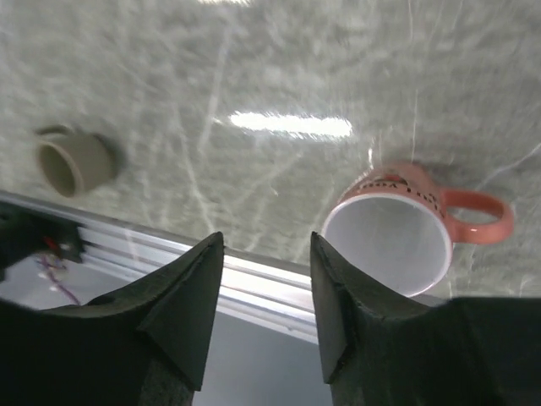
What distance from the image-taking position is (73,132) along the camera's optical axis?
1.256 ft

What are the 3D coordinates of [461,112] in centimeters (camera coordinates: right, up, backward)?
(12.1, 5.8, -21.5)

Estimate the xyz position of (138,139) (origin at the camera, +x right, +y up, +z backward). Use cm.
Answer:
(-14.5, 6.4, -34.6)

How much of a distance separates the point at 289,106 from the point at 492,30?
13.8cm

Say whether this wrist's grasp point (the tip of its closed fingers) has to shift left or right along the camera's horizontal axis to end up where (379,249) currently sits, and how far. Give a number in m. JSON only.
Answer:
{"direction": "right", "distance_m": 0.065}

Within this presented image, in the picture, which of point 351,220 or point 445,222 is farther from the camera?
point 351,220

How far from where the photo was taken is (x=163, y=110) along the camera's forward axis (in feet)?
1.033

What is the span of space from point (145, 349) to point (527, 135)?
24.1 cm

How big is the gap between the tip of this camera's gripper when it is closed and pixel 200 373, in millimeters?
59

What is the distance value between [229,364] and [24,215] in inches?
14.74

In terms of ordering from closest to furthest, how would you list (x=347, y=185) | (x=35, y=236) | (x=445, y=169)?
(x=445, y=169) < (x=347, y=185) < (x=35, y=236)

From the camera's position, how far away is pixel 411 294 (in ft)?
0.606

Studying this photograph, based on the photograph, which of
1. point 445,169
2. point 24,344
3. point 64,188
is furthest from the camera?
point 64,188

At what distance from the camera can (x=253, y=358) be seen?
42.1cm

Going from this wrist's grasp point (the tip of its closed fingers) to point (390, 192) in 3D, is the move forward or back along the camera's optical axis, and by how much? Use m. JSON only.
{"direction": "forward", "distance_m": 0.018}

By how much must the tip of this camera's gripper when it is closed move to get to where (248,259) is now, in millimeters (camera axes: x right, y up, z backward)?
(-24, -43, -202)

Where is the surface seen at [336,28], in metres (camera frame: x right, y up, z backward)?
(0.040, 0.118, -0.225)

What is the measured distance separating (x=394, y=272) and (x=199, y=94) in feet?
0.709

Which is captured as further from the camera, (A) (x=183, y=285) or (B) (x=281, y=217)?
(B) (x=281, y=217)

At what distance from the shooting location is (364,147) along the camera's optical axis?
0.251m

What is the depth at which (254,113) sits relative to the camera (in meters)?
0.277

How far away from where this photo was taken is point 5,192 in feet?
1.676

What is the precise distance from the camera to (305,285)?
33.4 centimetres

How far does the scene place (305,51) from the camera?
239 millimetres

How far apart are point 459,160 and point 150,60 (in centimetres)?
26.8

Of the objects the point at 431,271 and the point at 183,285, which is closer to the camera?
the point at 183,285
